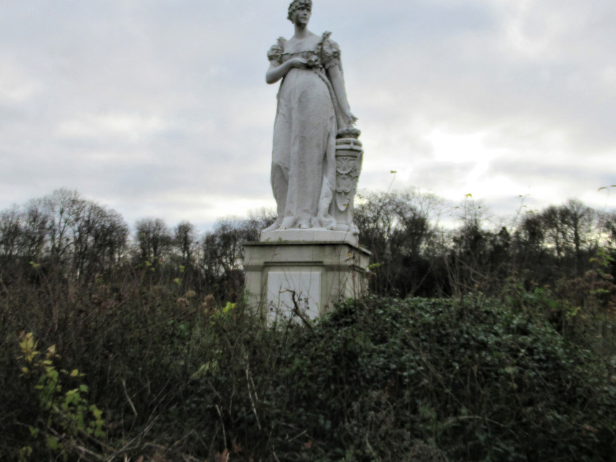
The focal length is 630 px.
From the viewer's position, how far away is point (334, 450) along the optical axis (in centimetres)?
333

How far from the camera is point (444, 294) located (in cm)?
564

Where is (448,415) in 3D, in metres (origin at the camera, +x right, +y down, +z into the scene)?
(0.80, 1.05, 3.62)

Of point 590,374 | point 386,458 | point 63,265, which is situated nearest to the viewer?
point 386,458

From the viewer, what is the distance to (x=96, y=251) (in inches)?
237

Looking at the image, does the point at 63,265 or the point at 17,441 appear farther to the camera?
the point at 63,265

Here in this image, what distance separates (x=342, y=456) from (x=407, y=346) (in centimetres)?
111

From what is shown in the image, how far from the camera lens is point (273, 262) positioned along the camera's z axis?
700 centimetres

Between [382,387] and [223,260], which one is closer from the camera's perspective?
[382,387]

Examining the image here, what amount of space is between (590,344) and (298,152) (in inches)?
155

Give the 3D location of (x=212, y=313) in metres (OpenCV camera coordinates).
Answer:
(-0.83, 0.72, 5.50)

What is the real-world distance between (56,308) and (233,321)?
1.29 metres

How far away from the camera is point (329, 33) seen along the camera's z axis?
778 cm

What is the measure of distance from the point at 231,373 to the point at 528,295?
2.71 metres

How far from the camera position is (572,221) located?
103ft

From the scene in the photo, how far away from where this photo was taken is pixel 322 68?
7.81 m

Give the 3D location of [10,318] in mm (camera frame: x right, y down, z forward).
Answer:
(-2121, 626, 4475)

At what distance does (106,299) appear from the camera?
4575 mm

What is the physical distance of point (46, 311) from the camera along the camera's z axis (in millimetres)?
4285

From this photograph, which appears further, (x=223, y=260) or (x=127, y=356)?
(x=223, y=260)

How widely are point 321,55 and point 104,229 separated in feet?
75.5

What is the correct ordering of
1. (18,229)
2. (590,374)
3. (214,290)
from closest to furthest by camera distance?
(590,374) → (214,290) → (18,229)

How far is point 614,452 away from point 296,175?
489 centimetres
